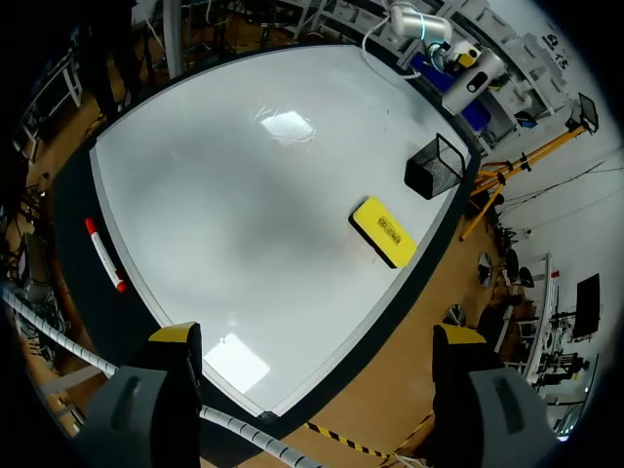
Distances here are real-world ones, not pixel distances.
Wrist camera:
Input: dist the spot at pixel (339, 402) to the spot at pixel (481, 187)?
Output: Approx. 202.6 centimetres
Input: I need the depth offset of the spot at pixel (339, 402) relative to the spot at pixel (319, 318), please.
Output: Approx. 67.5 centimetres
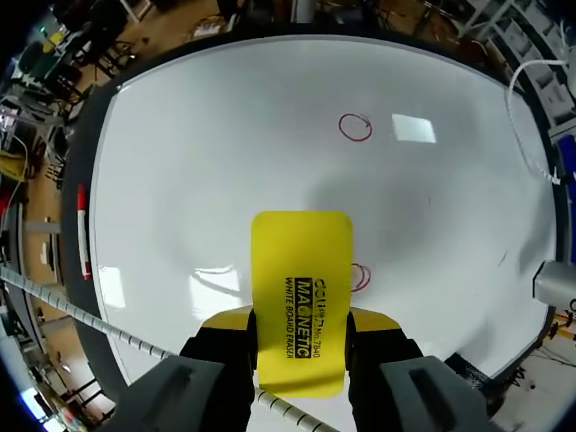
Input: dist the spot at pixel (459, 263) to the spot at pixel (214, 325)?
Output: Approx. 25.1 centimetres
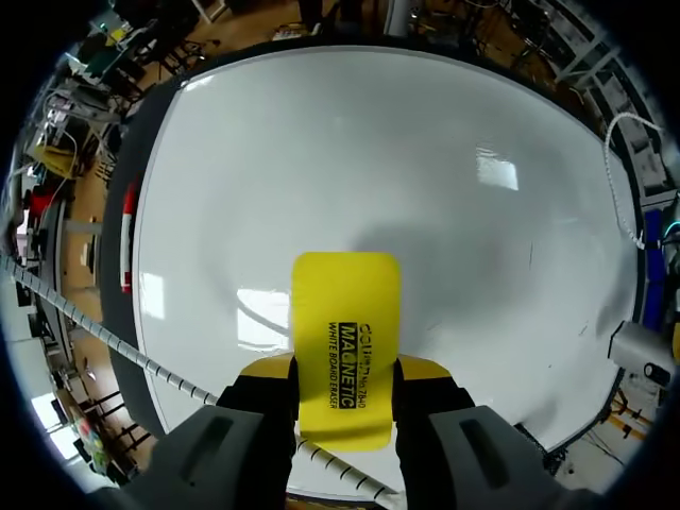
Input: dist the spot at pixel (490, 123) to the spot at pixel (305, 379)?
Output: Approx. 27.1 centimetres
